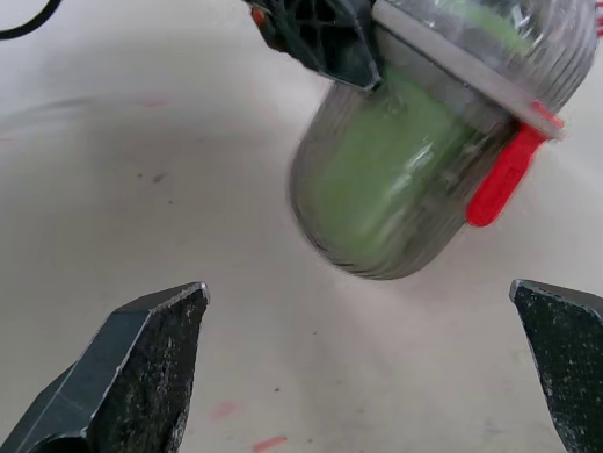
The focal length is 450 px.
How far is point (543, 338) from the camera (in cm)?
9.0
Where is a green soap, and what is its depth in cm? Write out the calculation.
Location: (402, 136)
Opposite edges: (332, 251), (433, 99)
Apparent size = sqrt((433 - 332)**2 + (251 - 99)**2) = 182 px
Actual size ~ 5.6 cm
Distance = focal length * actual size / apparent size = 450 * 5.6 / 182 = 13.8 cm
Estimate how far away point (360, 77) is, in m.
0.135
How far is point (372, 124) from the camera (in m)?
0.137
